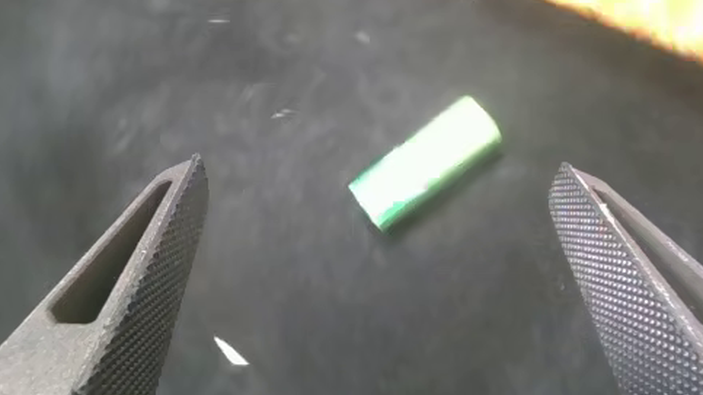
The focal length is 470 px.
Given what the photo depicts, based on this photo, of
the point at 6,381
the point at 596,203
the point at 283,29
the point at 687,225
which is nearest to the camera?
the point at 6,381

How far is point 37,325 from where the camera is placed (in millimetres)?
80

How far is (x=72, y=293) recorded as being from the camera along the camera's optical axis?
8.7 cm

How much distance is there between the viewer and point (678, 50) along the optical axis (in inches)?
9.77

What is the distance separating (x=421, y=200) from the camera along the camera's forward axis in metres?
0.252

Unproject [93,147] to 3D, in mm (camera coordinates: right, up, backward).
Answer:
(-187, 36, -339)

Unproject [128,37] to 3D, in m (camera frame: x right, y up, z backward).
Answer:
(-0.173, 0.124, -0.362)

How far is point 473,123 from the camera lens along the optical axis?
24.8cm

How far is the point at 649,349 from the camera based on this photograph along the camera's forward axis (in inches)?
3.55

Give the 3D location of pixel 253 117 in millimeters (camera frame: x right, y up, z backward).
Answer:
(-64, 52, -309)

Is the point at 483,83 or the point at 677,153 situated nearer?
the point at 677,153

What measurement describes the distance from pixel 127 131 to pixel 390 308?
22.6 cm

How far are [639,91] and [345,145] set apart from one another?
16.0cm

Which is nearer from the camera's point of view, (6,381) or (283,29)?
(6,381)

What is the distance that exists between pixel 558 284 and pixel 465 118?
0.312 feet

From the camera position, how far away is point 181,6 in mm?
357

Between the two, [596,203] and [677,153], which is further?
[677,153]

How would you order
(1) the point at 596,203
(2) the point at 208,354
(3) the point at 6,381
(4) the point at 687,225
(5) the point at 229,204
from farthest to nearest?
(5) the point at 229,204, (2) the point at 208,354, (4) the point at 687,225, (1) the point at 596,203, (3) the point at 6,381

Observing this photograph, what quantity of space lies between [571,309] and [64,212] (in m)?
0.325

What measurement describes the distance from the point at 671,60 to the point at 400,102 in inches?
5.63

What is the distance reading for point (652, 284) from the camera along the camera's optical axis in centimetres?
9.0

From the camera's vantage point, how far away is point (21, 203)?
34.0 centimetres
